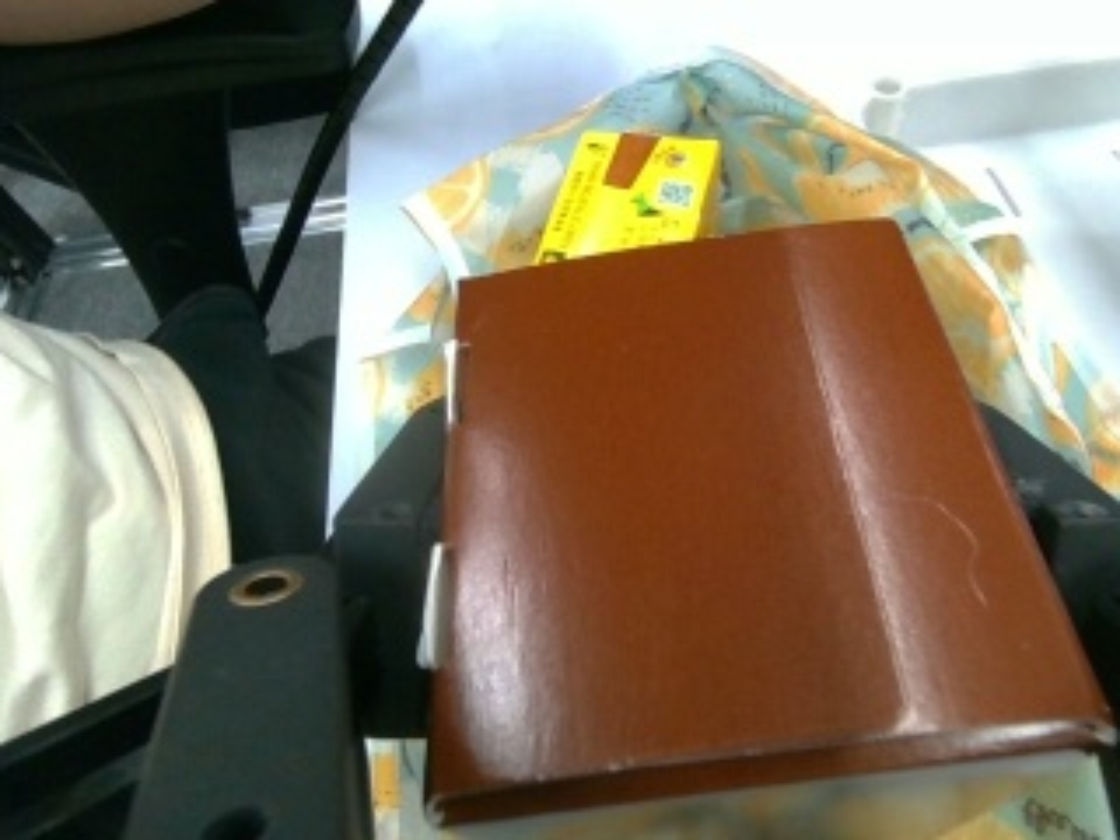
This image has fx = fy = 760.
1. Can the hand, opened 9.7 cm, get around the brown box at <740, 526>?
1. No 2. Yes
2. Yes
